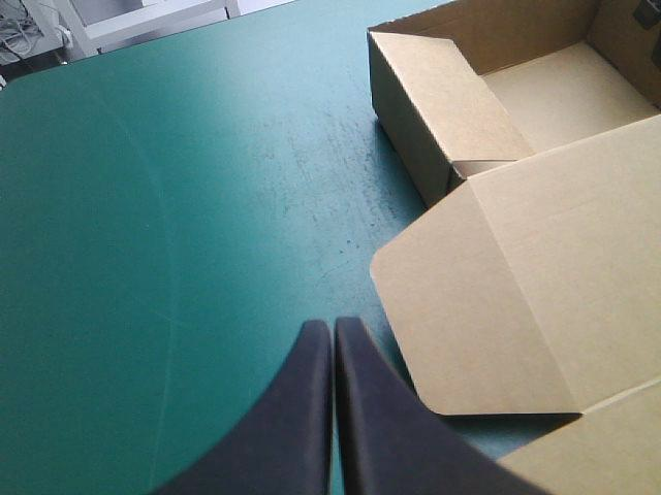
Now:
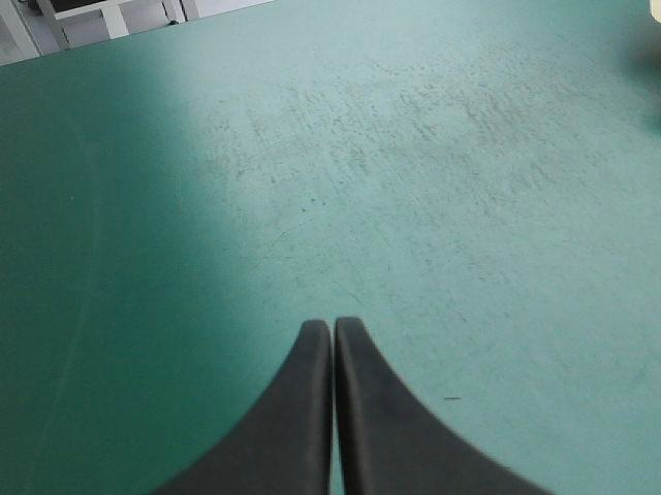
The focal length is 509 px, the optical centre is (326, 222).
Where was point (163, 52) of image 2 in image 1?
[208, 58]
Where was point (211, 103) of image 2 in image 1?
[256, 126]
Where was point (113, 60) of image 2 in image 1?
[162, 65]
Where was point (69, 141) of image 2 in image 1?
[136, 163]
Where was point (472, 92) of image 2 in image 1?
hidden
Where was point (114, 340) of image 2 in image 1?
[199, 365]
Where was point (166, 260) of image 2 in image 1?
[232, 294]
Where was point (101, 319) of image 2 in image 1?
[187, 345]
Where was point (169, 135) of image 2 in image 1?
[223, 162]
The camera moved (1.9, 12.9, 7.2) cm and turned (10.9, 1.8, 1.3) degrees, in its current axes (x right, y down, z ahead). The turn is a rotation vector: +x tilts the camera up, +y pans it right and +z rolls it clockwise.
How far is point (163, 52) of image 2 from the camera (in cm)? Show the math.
Match in image 1: (208, 58)
Lens distortion: small
With the camera's turn undone = (208, 58) rotated by (-10.9, -1.8, -1.3) degrees = (194, 162)
Disparity in y = 162 − 52 = 110 px
Pixels from centre = 162 − 222 = -60 px
Depth = (focal length × move down − pixels from centre × move ahead) / disparity = (509 × 12.9 − (-60) × 7.2) / 110 = (6566.1 − (-432)) / 110 = 6998.1 / 110 = 63.6 cm
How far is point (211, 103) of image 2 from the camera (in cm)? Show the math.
Match in image 1: (256, 126)
Lens distortion: small
With the camera's turn undone = (256, 126) rotated by (-10.9, -1.8, -1.3) degrees = (240, 225)
Disparity in y = 225 − 103 = 122 px
Pixels from centre = 225 − 222 = 3 px
Depth = (focal length × move down − pixels from centre × move ahead) / disparity = (509 × 12.9 − 3 × 7.2) / 122 = (6566.1 − 21.6) / 122 = 6544.5 / 122 = 53.6 cm
